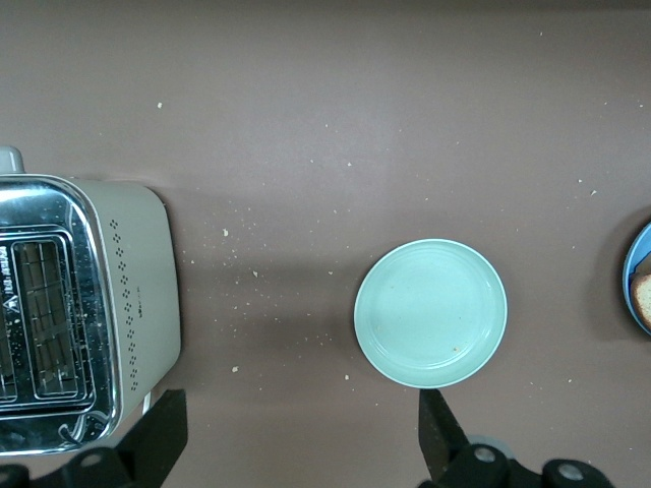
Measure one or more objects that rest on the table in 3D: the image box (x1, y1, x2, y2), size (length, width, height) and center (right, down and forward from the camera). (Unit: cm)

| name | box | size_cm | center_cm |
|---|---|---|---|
| blue plate | [354, 239, 508, 388] | [19.5, 19.4, 1.6] | [13.8, 9.4, 51.9] |

